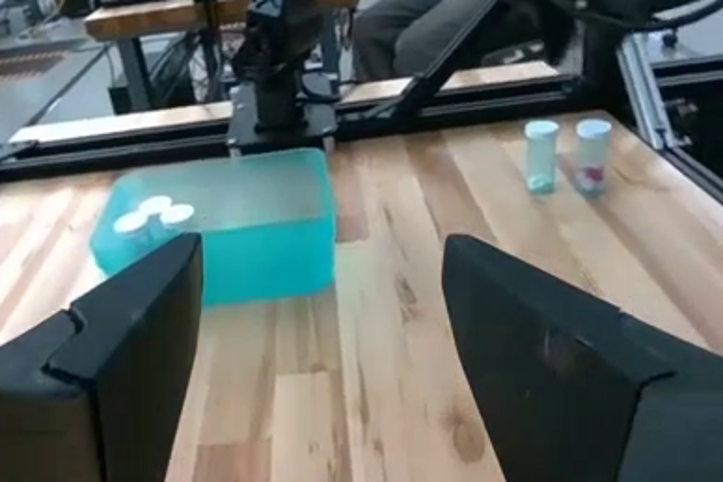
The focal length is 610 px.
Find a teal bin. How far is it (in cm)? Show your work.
Pixel: (239, 235)
Endpoints: (90, 246), (334, 218)
Apparent size = √((334 - 90)² + (246 - 218)²) = 246 px
Physical size ≈ 18.4 cm
Depth = focal length × physical size / apparent size = 610 × 18.4 / 246 = 45.6 cm
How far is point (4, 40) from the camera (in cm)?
524.5
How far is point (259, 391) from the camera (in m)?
0.383
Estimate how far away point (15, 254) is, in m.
0.583
